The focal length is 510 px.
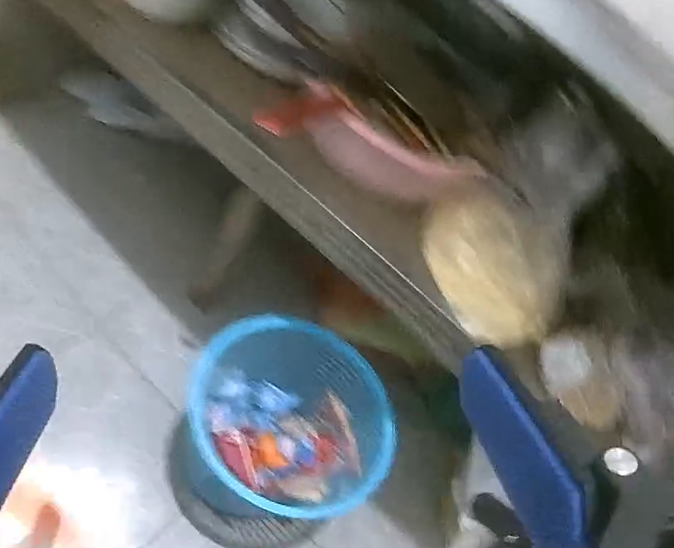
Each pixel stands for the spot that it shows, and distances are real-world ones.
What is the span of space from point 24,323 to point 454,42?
2.561 ft

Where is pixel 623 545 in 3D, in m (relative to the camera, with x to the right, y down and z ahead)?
(0.044, 0.041, 0.059)

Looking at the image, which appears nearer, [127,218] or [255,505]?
[255,505]

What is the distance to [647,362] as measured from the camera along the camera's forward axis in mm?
549

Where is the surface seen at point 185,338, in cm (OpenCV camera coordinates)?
(-24.3, 10.9, 80.0)

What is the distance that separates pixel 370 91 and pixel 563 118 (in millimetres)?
247

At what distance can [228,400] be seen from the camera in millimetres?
665

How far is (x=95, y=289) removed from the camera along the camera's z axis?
76.6 cm

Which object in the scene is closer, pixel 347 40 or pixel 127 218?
pixel 347 40

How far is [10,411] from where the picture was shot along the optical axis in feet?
0.271

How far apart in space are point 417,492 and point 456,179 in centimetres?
56.2

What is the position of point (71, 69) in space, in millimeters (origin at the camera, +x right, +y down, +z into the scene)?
(-584, -451, 958)

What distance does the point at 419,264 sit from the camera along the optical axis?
58.1cm

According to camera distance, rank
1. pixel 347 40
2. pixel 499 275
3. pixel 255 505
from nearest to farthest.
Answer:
pixel 255 505 < pixel 499 275 < pixel 347 40

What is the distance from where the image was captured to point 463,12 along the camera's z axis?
66.1 cm

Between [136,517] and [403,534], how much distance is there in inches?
16.87

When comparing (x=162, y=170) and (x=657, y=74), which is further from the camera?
(x=162, y=170)

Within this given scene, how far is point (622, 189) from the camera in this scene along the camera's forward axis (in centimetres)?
73.0

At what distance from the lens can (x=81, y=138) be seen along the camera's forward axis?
3.030 ft

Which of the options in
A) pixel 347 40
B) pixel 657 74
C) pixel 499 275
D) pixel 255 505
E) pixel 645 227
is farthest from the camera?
pixel 645 227

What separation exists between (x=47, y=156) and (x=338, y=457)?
76.4 cm

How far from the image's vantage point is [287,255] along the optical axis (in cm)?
100.5

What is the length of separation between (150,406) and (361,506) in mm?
372
